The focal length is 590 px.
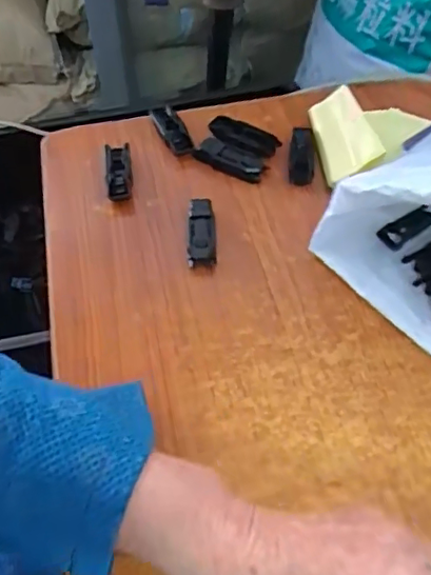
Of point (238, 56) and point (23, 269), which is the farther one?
point (238, 56)

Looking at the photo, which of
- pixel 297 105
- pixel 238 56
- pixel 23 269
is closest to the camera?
pixel 297 105

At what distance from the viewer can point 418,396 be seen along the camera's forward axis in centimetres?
38.1

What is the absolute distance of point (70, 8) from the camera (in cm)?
112.3

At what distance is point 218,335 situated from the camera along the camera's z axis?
407 mm

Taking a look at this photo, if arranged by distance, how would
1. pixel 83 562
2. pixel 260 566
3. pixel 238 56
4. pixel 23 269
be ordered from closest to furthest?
pixel 260 566
pixel 83 562
pixel 23 269
pixel 238 56

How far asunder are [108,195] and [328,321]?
7.97 inches

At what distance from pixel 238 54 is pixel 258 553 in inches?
47.89

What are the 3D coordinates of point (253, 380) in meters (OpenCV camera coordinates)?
(0.024, 0.060, 0.390)

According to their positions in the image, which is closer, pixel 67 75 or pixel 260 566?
pixel 260 566

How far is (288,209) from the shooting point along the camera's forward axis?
0.484 meters

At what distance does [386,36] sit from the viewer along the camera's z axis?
0.777m

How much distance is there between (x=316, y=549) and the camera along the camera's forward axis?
0.849 feet

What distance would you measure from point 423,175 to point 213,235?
0.508ft

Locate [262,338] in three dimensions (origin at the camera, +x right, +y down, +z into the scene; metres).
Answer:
(0.032, 0.034, 0.406)

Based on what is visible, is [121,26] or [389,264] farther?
[121,26]

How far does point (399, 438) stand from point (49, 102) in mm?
1120

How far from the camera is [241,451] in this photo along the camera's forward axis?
364 millimetres

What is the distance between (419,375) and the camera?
15.26 inches

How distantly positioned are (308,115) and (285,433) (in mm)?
282

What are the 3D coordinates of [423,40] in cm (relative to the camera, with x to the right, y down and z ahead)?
(27.4, -32.5, 75.7)

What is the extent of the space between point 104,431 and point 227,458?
3.84 inches

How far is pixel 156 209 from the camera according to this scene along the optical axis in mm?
472
